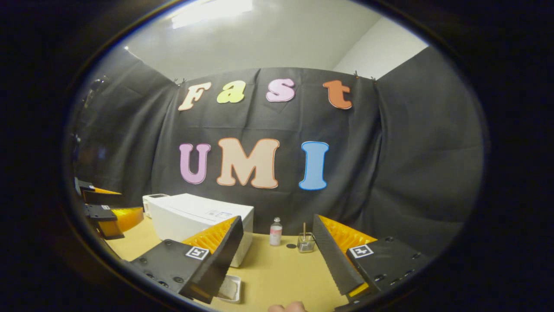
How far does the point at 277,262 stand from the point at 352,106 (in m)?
1.103

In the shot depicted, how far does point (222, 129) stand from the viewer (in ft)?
2.747

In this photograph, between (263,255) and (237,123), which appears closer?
(263,255)

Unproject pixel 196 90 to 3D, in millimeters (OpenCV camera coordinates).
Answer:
(-748, -720, 963)

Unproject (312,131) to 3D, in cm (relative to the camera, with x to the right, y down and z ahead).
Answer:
(20.3, -18.8, 78.1)

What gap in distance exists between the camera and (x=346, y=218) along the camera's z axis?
70.9 cm

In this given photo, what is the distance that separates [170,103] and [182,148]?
0.636m

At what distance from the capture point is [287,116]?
81.7cm

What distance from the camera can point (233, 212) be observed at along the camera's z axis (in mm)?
509

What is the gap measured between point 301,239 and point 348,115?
87.8 cm

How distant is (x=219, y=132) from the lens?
0.834 metres

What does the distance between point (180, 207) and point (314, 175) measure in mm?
683

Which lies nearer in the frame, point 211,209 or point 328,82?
point 211,209

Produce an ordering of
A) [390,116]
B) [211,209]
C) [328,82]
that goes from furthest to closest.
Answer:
[328,82], [390,116], [211,209]

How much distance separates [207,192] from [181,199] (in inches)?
9.97

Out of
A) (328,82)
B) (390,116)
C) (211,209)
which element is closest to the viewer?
(211,209)

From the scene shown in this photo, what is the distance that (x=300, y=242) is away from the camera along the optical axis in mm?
570

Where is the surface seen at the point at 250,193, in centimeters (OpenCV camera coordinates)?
(-15.6, 22.1, 76.6)

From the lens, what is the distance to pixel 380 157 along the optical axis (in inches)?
26.81

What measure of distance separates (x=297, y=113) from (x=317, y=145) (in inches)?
10.19

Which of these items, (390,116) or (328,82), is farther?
(328,82)

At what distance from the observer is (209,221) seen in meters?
0.388

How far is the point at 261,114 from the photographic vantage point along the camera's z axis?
2.755 ft
